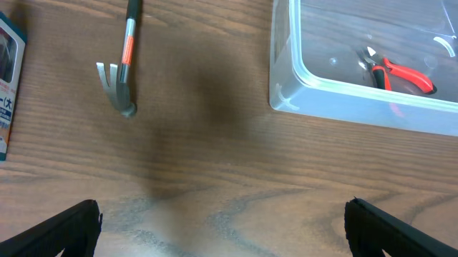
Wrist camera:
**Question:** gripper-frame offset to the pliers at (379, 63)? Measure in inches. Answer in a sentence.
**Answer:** The pliers at (379, 63) are 8.0 inches right, 0.5 inches up and 9.9 inches forward.

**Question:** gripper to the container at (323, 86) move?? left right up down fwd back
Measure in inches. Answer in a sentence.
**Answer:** The fingertips need to go 2.8 inches right, 0.9 inches up and 4.1 inches forward.

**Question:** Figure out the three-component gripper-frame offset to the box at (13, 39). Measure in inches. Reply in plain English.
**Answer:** To get to the box at (13, 39): 8.3 inches left, 2.0 inches up and 6.7 inches forward.

